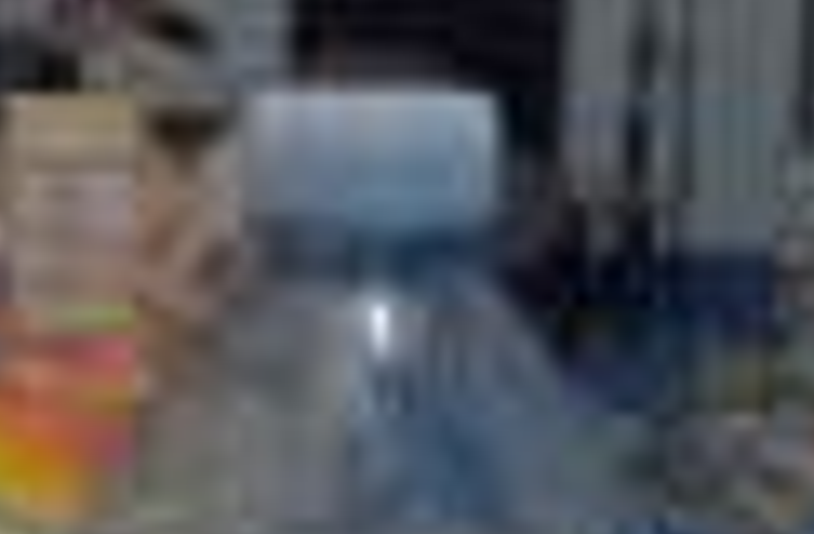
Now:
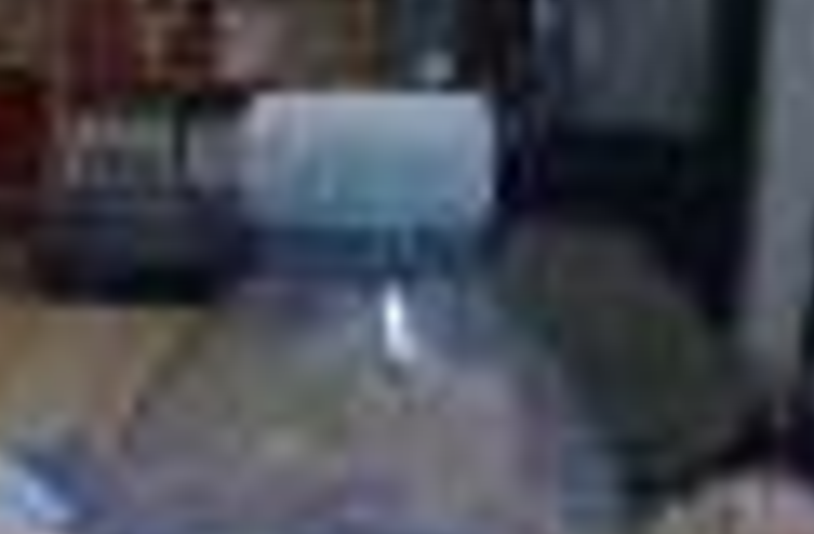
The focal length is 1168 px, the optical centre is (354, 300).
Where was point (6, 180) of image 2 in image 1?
out of view
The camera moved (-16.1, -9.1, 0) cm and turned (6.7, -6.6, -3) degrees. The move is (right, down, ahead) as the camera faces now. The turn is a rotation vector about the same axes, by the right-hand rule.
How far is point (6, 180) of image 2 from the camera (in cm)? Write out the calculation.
Same point in image 1: out of view, so can't triangulate
Depth: about 330.0 cm
